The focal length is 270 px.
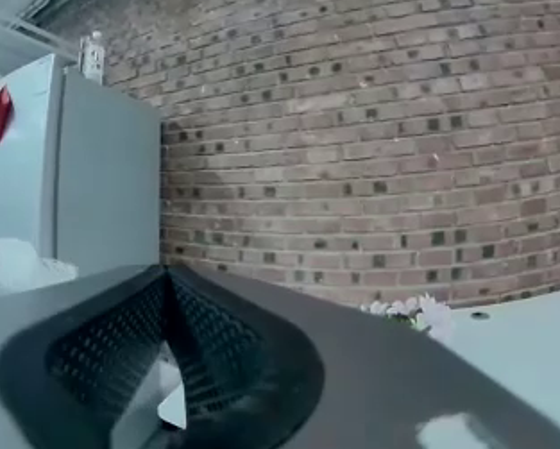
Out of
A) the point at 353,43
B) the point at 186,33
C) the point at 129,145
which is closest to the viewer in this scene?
the point at 129,145

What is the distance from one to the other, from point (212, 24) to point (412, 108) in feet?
2.725

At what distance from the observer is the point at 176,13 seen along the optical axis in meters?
0.913

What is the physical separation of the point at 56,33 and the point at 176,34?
3.686 ft

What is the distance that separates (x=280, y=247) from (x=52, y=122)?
0.809m

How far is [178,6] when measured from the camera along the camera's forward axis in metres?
0.908

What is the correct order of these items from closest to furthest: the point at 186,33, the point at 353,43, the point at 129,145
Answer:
the point at 129,145
the point at 353,43
the point at 186,33

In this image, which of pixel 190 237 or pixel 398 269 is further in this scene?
pixel 190 237

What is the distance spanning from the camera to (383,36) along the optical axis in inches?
32.17

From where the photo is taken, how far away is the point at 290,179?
95.4 cm

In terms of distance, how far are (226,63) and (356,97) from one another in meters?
0.504

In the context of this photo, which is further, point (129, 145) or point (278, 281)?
point (278, 281)

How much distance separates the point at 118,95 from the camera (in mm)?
673

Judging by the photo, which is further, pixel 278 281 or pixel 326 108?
pixel 278 281

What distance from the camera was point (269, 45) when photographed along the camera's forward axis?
883 mm

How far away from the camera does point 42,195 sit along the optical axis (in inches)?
18.11

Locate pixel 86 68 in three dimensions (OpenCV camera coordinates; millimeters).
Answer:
(-580, -467, 591)

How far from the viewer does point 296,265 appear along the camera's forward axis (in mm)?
992

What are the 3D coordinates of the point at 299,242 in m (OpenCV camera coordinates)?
(0.066, 0.060, 0.979)

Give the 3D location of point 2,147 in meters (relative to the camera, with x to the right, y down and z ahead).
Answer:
(-0.751, -0.160, 0.466)

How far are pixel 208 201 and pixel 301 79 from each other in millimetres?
563

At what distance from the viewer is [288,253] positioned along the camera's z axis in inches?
38.98

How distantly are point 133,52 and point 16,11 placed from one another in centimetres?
140.3
